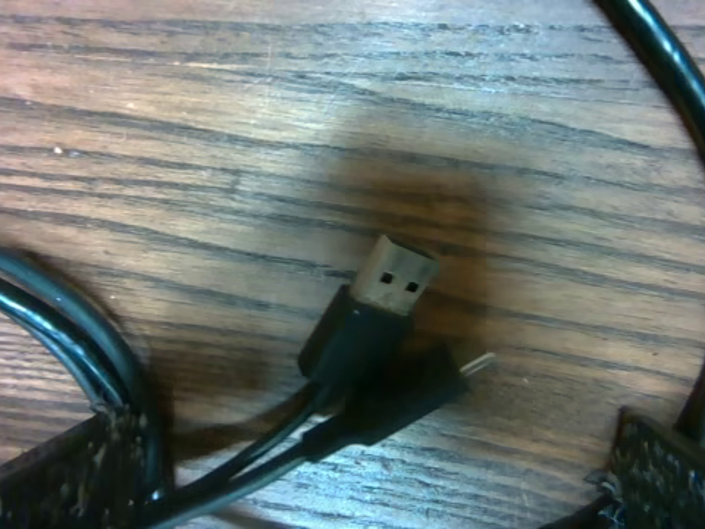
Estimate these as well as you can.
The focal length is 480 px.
Prompt: If every pixel's x were replaced by width minus x, which side would the smaller plug near x=469, y=366 land on, left or right?
Options: right | left
Response: left

Prompt: To move the smaller plug near x=469, y=366 closer to the middle of the picture, which way would it have to go, left or right?
Options: right | left
Response: left

